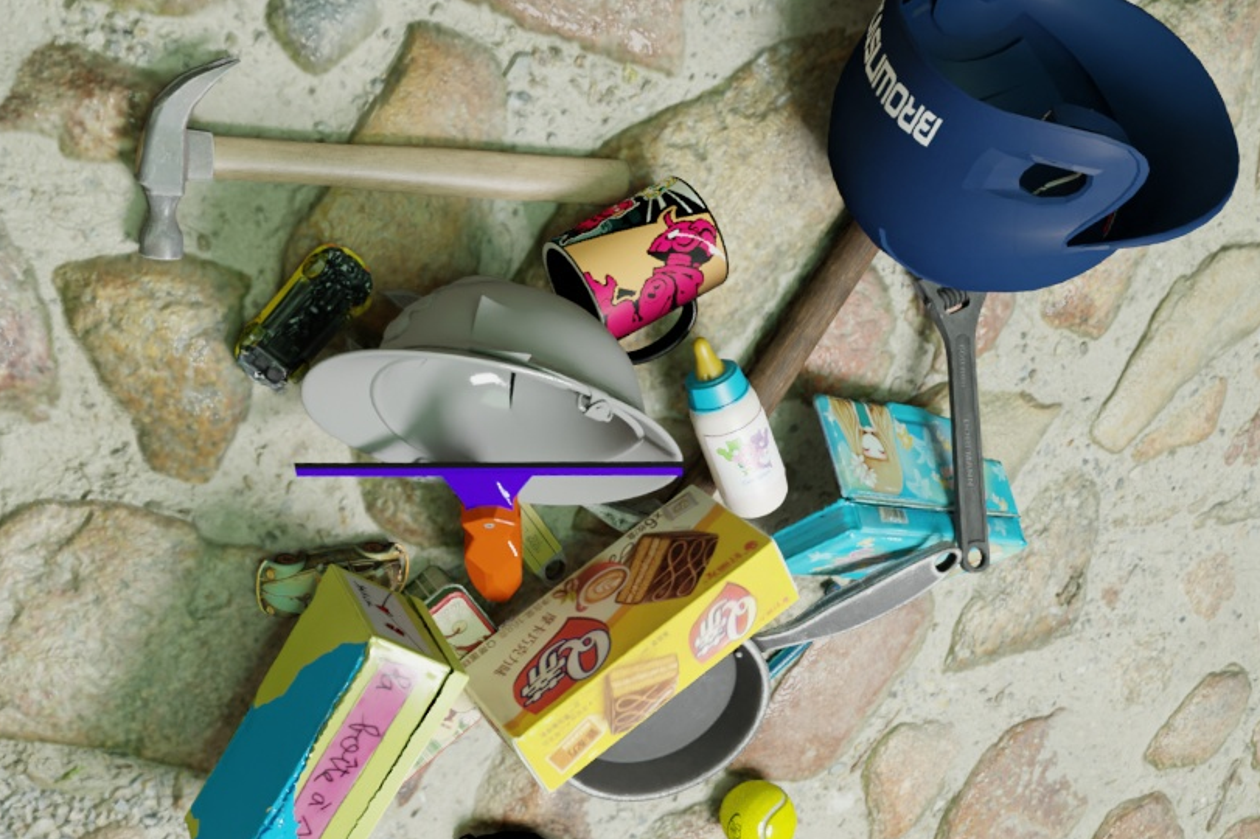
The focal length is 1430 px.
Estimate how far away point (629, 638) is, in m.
0.989
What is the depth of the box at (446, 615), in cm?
105.8
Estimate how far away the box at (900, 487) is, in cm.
114.8
